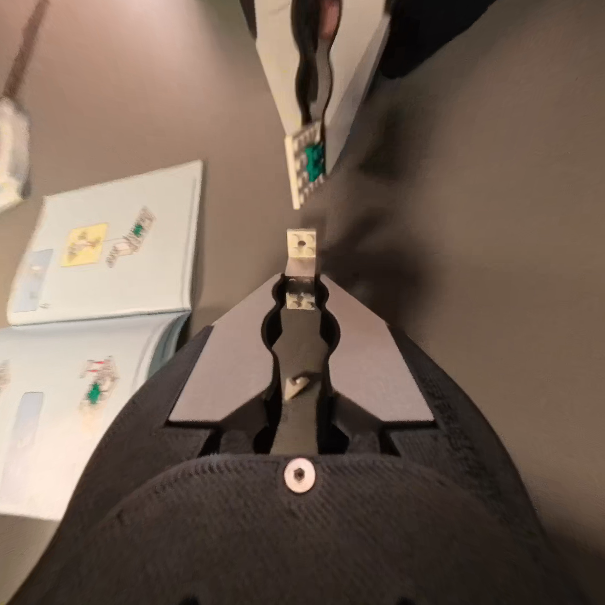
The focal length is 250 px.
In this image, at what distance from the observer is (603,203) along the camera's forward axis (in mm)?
135

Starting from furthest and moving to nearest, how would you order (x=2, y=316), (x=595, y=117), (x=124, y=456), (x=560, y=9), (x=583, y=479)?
(x=2, y=316) > (x=560, y=9) > (x=595, y=117) > (x=583, y=479) > (x=124, y=456)

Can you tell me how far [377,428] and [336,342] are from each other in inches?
1.48

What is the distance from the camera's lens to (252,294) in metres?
0.114

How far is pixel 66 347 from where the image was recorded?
0.529 feet

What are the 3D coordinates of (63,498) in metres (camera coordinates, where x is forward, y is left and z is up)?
(0.131, 0.123, -0.101)

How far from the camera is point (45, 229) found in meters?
0.236

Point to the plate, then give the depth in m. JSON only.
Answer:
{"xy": [299, 170], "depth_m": 0.124}

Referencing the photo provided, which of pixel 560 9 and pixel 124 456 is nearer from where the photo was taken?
pixel 124 456

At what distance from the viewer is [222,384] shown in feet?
0.240

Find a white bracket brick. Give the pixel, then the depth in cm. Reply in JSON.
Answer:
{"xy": [301, 245], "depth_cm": 14.4}

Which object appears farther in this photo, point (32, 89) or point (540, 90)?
point (32, 89)

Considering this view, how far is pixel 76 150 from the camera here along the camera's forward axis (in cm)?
25.6

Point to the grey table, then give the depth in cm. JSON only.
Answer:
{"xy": [491, 294], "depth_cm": 13.7}

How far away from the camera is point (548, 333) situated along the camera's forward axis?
0.127m

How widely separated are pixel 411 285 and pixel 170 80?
297 millimetres

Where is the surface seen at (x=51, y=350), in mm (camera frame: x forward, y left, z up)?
(162, 160, -31)

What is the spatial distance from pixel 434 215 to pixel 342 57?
0.094 m

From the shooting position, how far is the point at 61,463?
0.135 meters

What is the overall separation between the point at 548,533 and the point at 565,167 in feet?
0.604
